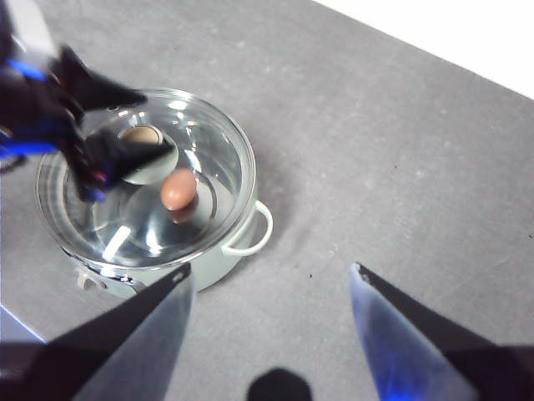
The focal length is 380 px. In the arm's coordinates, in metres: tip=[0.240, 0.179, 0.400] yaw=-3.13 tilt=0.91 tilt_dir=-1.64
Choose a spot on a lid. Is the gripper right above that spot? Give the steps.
Lid: at (128, 230)
Spot straight below the gripper: (240, 379)
Gap right in the image ≈ -0.160 m
Gap up in the image ≈ 0.179 m
Image right, in the arm's axes = (cos(yaw), sin(yaw)) = (cos(-3.13), sin(-3.13)) = (-1.000, -0.012)
Image up, in the arm's axes = (-sin(yaw), cos(yaw)) = (0.012, -1.000)
Move = gap right · image right + gap up · image up = -0.160 · (-1.000, -0.012) + 0.179 · (0.012, -1.000) = (0.162, -0.177) m
Goal = tip + move = (0.240, 0.179) + (0.162, -0.177) = (0.402, 0.002) m
Length of the move = √(0.162² + (-0.177)²) = 0.240 m
Lined up (within 0.02 m)? 0.240 ≥ 0.02, so no
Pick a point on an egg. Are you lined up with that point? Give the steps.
Egg: at (178, 188)
Spot straight below the gripper: (240, 379)
Gap right in the image ≈ -0.092 m
Gap up in the image ≈ 0.211 m
Image right, in the arm's axes = (cos(yaw), sin(yaw)) = (cos(-3.13), sin(-3.13)) = (-1.000, -0.012)
Image up, in the arm's axes = (-sin(yaw), cos(yaw)) = (0.012, -1.000)
Move = gap right · image right + gap up · image up = -0.092 · (-1.000, -0.012) + 0.211 · (0.012, -1.000) = (0.095, -0.210) m
Goal = tip + move = (0.240, 0.179) + (0.095, -0.210) = (0.335, -0.031) m
Length of the move = √(0.095² + (-0.210)²) = 0.230 m
Lined up (within 0.02 m)? 0.230 ≥ 0.02, so no
